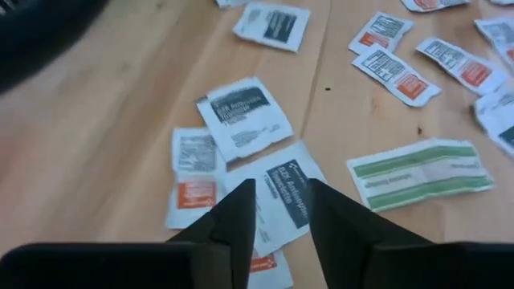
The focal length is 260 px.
Moving forward 7.8 centimeters along where it's aimed, does the hand stay short of the white packet @ (377, 61)? Answer in JSON.
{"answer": true}
Which vertical adjustment, up or down in the camera picture, aims the jaws straight at the white packet @ (377, 61)? Answer in JSON.
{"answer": "up"}
Compute the distance along the gripper's forward axis from the finger tips to the orange label @ (197, 192). In cm, please. Answer in JSON.
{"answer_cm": 3.7}
Looking at the image, how far left or right of the fingertips is the white packet @ (377, 61)? In cm, please. Answer in JSON. Positive means right.
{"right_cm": 8.3}
